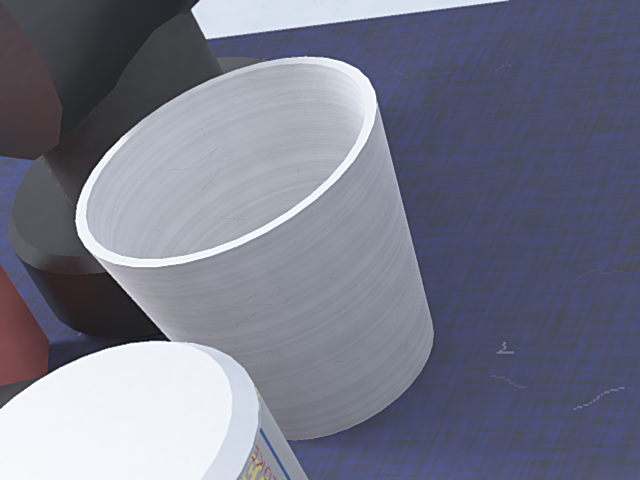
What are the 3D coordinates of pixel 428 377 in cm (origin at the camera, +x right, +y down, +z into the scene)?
(3.0, 3.8, 56.3)

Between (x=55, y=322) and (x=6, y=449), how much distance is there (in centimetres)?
24.4

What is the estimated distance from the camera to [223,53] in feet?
2.50

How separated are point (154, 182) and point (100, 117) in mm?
39

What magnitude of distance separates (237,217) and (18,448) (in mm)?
186

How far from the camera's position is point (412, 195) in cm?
63.6

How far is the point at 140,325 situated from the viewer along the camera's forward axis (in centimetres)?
62.5

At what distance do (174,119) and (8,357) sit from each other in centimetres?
9.3

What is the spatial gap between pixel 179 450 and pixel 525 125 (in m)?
0.27

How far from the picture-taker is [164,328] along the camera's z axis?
54.6 cm

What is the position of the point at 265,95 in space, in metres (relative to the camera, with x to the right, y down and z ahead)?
(-0.016, -0.041, 0.578)

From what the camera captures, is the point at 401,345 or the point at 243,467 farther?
the point at 401,345

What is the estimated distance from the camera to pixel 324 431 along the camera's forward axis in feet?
1.83

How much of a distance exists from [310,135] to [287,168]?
1.4 centimetres

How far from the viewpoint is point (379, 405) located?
55.8 cm

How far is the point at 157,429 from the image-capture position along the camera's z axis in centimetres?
40.4

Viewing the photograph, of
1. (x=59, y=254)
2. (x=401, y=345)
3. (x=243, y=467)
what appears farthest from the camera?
(x=59, y=254)

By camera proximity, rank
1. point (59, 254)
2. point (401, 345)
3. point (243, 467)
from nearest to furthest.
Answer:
point (243, 467), point (401, 345), point (59, 254)

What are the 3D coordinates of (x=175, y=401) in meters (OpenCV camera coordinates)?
(-0.029, 0.033, 0.409)

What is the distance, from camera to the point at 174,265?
1.679 feet

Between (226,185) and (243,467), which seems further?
(226,185)

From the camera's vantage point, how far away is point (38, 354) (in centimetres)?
63.8

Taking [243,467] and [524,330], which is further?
[524,330]
